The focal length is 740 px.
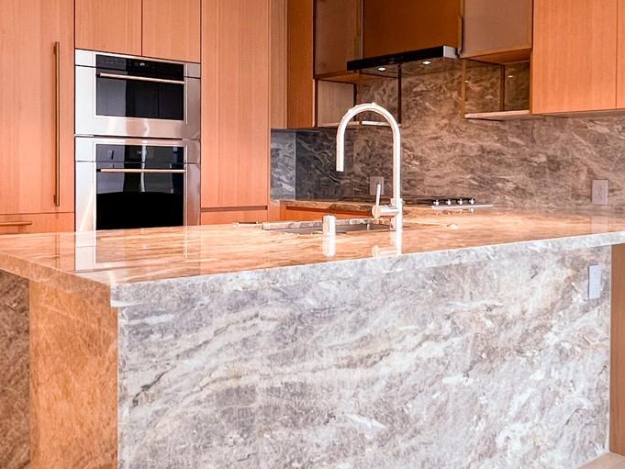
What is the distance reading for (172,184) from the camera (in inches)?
160

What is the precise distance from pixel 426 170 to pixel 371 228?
7.15 ft

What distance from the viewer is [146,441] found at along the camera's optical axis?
1.43 m

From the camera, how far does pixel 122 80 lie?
380 centimetres

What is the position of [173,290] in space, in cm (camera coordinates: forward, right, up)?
(121, -22, -9)

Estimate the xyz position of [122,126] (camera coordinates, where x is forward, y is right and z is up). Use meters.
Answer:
(3.84, -0.98, 0.57)

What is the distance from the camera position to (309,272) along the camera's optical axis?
1372 mm

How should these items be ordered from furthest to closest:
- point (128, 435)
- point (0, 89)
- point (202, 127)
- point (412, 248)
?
1. point (202, 127)
2. point (0, 89)
3. point (412, 248)
4. point (128, 435)

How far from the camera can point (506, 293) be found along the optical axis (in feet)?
7.29

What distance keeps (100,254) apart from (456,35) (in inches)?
107

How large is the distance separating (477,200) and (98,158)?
2053 millimetres

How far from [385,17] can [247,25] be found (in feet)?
2.70

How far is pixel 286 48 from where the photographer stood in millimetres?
4806

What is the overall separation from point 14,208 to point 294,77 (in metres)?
2.00

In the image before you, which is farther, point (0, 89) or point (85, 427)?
point (0, 89)

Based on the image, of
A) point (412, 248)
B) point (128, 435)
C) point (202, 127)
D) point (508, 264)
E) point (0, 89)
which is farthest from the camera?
point (202, 127)

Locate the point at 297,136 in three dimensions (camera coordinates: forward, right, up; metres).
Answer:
(5.28, -0.10, 0.71)

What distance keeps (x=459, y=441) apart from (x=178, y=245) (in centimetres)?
98

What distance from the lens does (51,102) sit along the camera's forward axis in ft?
11.7

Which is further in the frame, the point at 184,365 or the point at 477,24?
the point at 477,24

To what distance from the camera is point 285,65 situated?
15.8 feet

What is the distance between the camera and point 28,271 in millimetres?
1372

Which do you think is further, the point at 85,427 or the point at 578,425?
the point at 578,425
